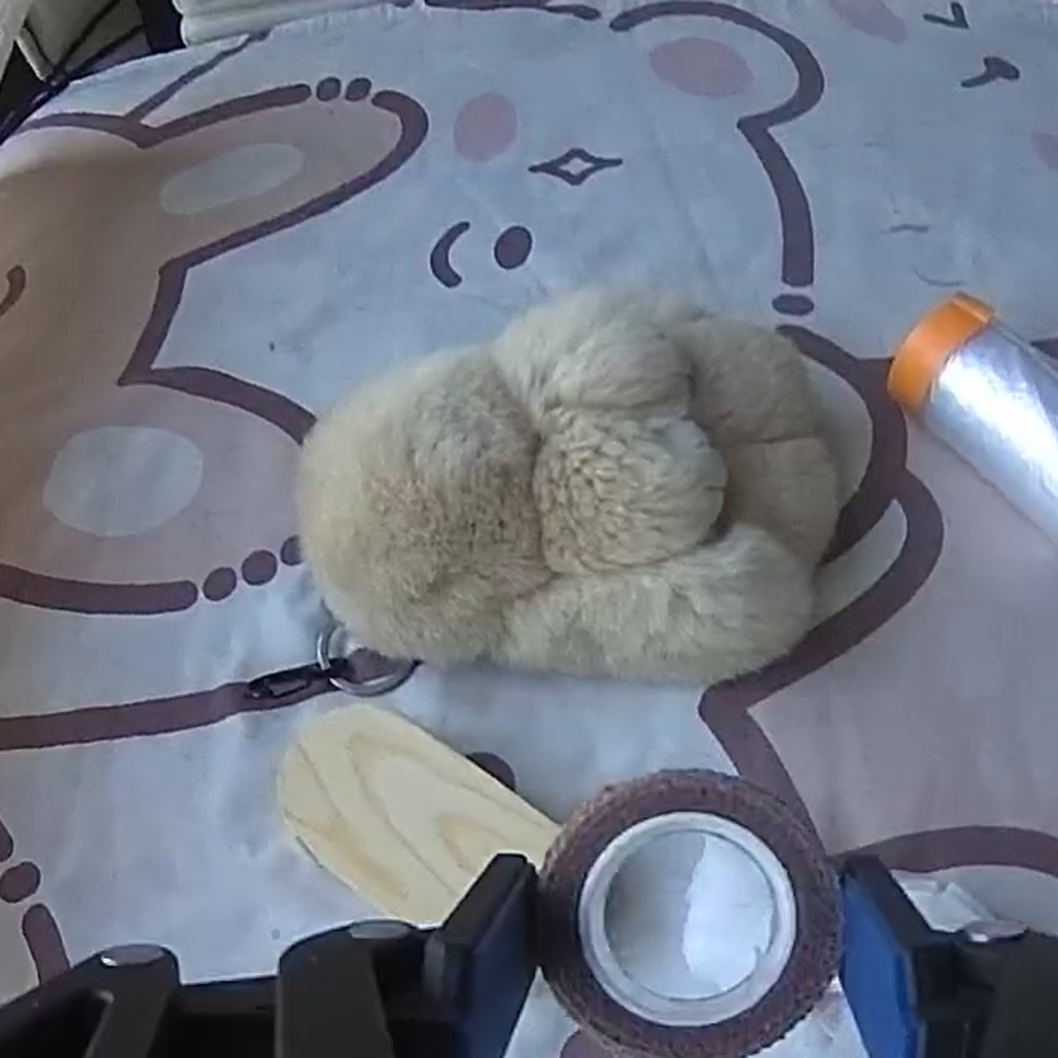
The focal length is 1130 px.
If a person carried the tape roll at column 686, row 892 to the beige plush toy, would they be moving it farther from the camera or closer to the camera?

Farther

Toward the beige plush toy, does the tape roll need to move up or down in the image?

Up

Is the beige plush toy under 4 cm across?

Nope

